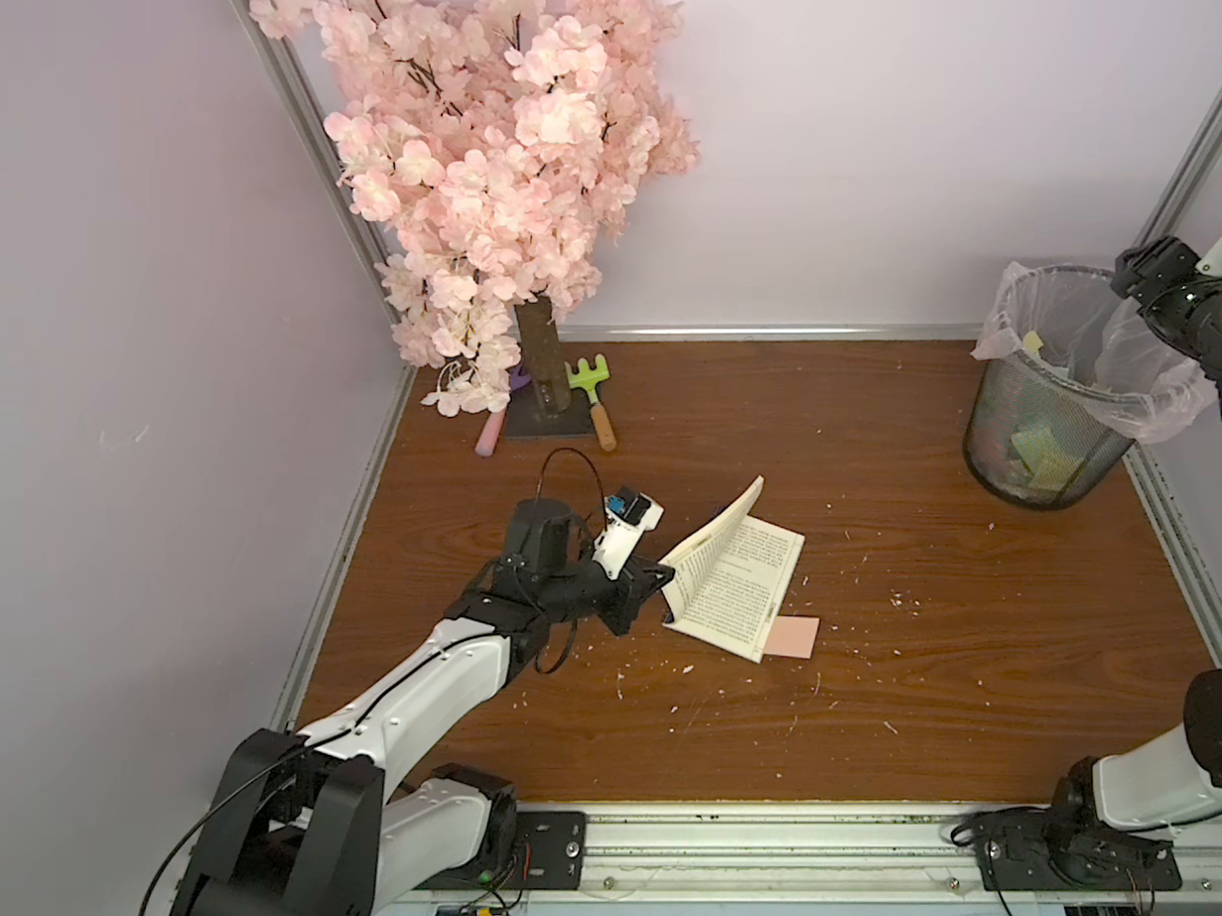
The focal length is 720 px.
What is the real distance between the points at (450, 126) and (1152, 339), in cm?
86.1
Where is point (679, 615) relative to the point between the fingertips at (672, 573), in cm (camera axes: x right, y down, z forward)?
0.6, 6.1, 3.5
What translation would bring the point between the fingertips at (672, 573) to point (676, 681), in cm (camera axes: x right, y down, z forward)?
0.4, 13.5, 1.9
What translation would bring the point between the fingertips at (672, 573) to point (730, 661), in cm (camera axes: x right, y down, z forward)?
6.9, 11.5, 3.1
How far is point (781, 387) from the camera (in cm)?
118.3
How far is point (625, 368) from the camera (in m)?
1.189
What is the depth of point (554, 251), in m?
0.750
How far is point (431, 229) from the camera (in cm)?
71.4
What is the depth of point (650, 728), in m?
0.837
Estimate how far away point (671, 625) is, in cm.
89.7
